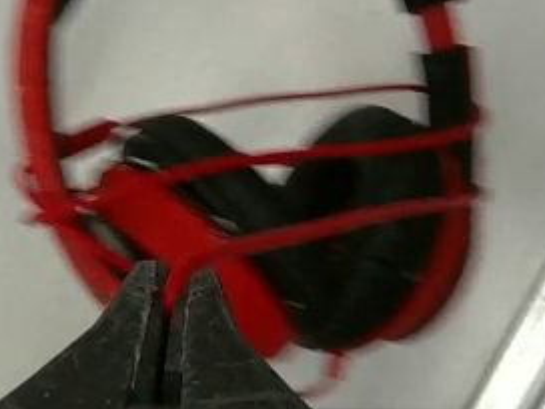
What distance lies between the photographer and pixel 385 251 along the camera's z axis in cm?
27.3

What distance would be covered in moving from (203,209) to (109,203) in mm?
31

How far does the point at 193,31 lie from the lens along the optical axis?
44.6cm

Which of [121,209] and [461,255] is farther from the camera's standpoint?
[461,255]

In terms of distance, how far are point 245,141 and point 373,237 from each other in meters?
0.18

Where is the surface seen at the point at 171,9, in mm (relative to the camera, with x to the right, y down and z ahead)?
(-58, -112, 448)

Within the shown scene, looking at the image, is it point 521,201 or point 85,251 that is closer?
point 85,251

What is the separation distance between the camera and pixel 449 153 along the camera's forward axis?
295mm

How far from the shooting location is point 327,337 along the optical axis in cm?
27.4

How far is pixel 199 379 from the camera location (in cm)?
9.0

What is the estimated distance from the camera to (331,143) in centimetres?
29.0

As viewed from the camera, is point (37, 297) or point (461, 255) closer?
point (461, 255)

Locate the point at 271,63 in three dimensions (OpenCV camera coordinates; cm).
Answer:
(-0.1, -7.9, 44.0)

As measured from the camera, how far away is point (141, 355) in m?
0.10

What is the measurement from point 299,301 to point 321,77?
0.650 ft

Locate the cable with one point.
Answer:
(279,161)

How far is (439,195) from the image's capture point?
0.29 meters

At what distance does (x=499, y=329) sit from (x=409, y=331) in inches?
5.68
